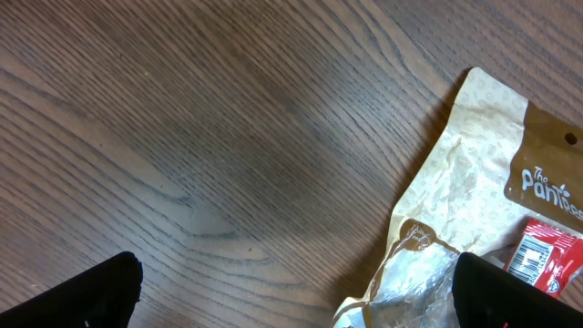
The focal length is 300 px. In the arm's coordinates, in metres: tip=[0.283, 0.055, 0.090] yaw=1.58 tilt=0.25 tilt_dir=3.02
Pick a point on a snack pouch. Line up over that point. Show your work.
Snack pouch: at (498, 177)
Where the gripper would land: (285, 185)
Error right in the picture: about 0.122 m
Error up in the picture: about 0.013 m
Picture right, in the arm's axes = (cos(yaw), sin(yaw)) = (cos(1.58), sin(1.58)) = (-0.009, 1.000)
Picture up, in the arm's axes = (-sin(yaw), cos(yaw)) = (-1.000, -0.009)
Move = error right * picture right + error up * picture up = 0.122 * (-0.009, 1.000) + 0.013 * (-1.000, -0.009) = (-0.014, 0.122) m
Goal = tip + move = (0.283, 0.055) + (-0.014, 0.122) = (0.269, 0.177) m
Length of the move = sqrt((-0.014)^2 + 0.122^2) = 0.123 m
Lined up already (within 0.02 m)? 0.123 >= 0.02, so no
